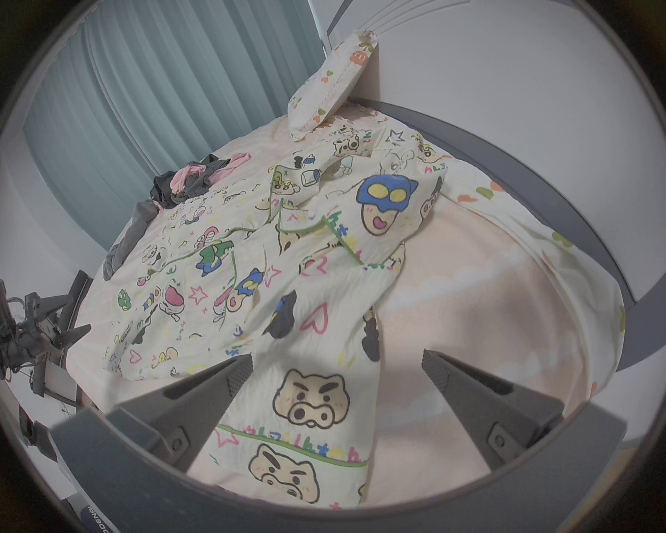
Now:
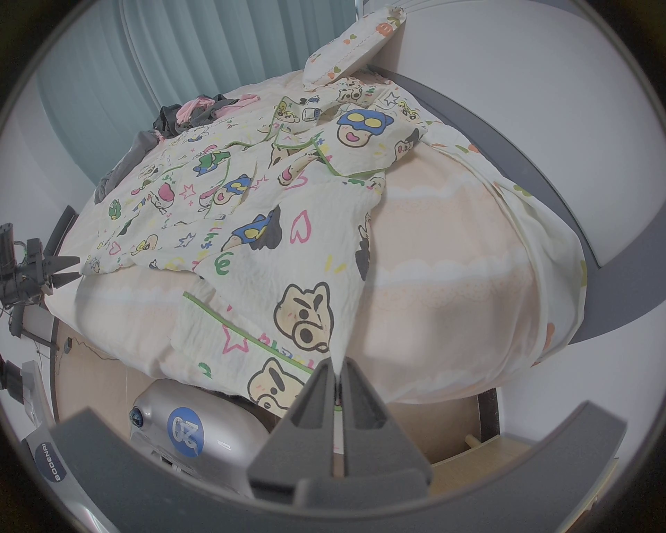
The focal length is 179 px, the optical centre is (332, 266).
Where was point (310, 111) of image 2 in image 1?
[309, 174]
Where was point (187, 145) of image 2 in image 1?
[186, 228]
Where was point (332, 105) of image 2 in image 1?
[332, 162]
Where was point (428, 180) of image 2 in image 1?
[468, 258]
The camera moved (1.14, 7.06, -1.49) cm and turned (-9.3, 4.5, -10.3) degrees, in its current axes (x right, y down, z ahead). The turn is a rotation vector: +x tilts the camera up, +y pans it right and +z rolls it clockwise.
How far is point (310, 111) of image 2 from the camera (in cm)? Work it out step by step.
Match in image 1: (309, 174)
Lens distortion: too large to triangulate
Depth by eye ≈ 23.2 cm
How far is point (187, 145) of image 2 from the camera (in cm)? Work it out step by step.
Match in image 1: (186, 228)
Lens distortion: too large to triangulate
Depth by eye ≈ 23.9 cm
